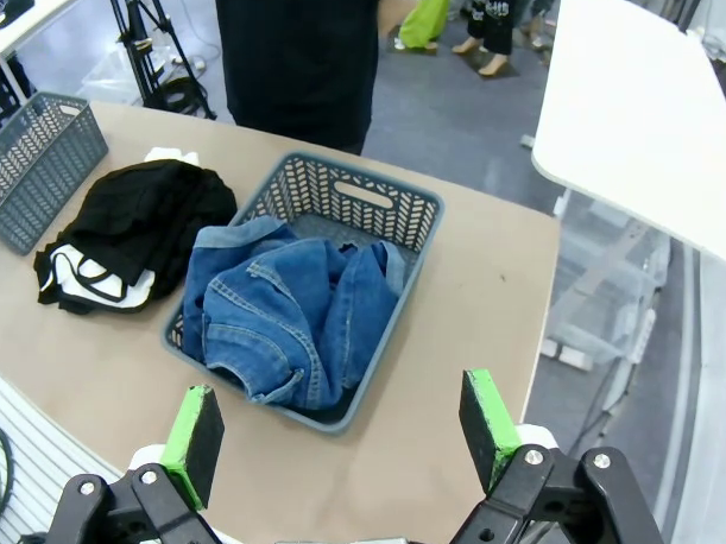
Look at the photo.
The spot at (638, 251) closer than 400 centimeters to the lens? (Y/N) Y
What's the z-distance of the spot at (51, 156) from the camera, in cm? around 60.2 centimeters
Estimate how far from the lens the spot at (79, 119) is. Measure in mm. around 627 millimeters
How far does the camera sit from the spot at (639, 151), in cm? around 76.2 centimeters
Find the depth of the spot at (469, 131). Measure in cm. around 199.7 centimeters
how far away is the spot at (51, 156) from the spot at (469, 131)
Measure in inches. around 71.7 inches
